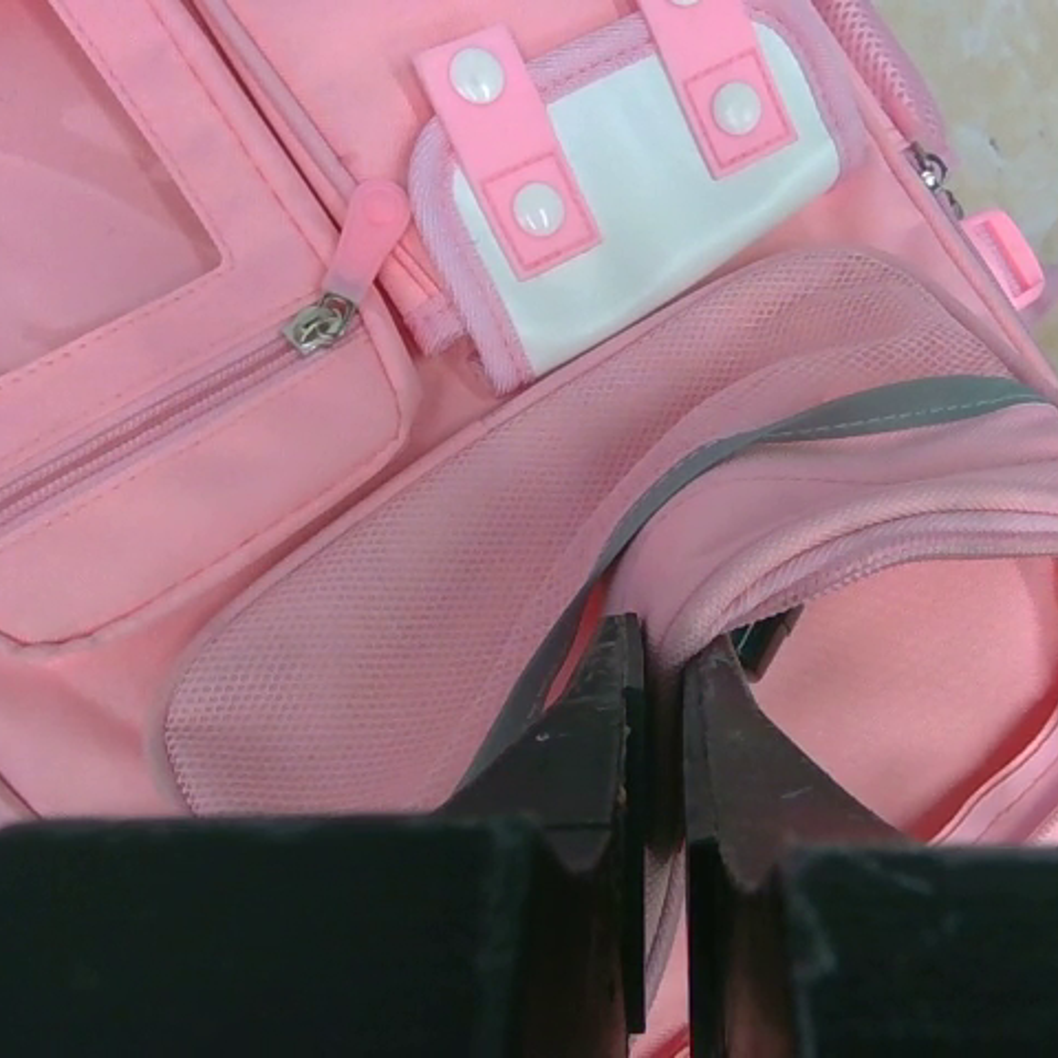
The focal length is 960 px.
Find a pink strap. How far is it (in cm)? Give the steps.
Location: (710, 60)
Opposite edges: (677, 91), (760, 55)
Apparent span = sqrt((760 - 677)^2 + (91 - 55)^2) = 90 px
True span ≈ 2.5 cm
Depth = focal length * true span / apparent span = 960 * 2.5 / 90 = 26.7 cm
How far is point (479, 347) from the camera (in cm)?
23.5
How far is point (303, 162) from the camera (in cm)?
23.0
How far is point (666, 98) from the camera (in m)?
0.248
